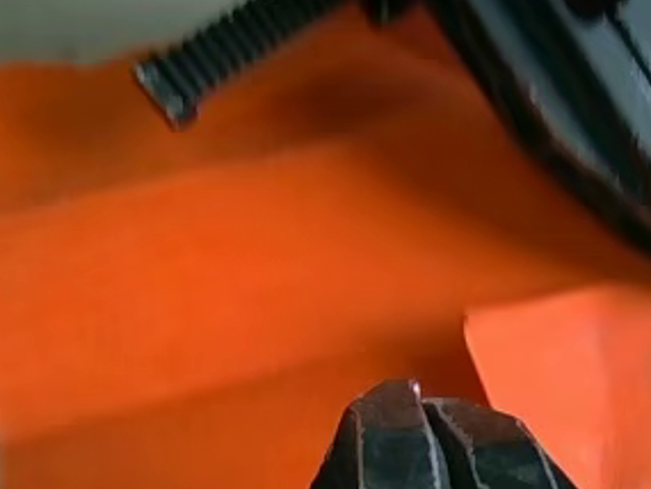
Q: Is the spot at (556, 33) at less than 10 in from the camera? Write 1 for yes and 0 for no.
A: 1
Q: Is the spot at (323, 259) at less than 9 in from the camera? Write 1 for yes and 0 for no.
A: 1
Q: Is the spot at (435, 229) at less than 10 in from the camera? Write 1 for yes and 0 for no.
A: 1
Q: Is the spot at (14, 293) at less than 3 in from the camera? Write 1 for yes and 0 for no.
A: 0
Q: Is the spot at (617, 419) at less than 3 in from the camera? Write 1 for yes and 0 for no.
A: 0
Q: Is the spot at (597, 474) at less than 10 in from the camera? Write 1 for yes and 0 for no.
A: 1
